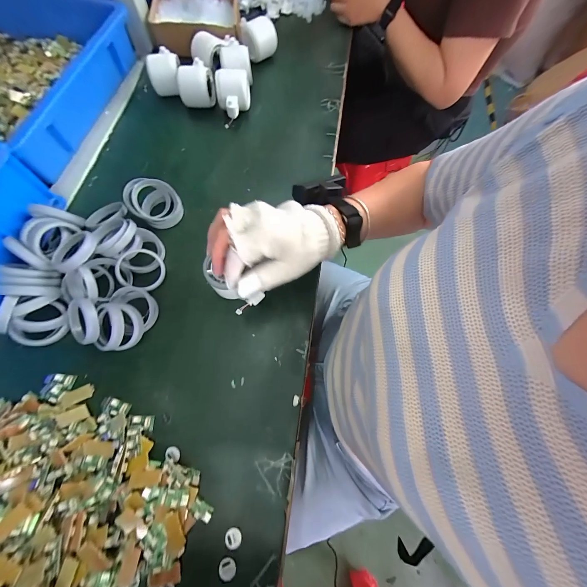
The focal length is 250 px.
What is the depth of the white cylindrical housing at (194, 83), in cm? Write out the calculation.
Endpoints: (196, 57), (196, 108)
Real size ~ 9.5 cm
Size in pixels = 108 - 57 = 51 px
Distance from the camera = focal length * real size / size in pixels = 250 * 9.5 / 51 = 46.6 cm
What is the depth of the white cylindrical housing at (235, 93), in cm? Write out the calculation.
Endpoints: (232, 69), (232, 119)
Real size ~ 9.0 cm
Size in pixels = 119 - 69 = 50 px
Distance from the camera = focal length * real size / size in pixels = 250 * 9.0 / 50 = 45.0 cm
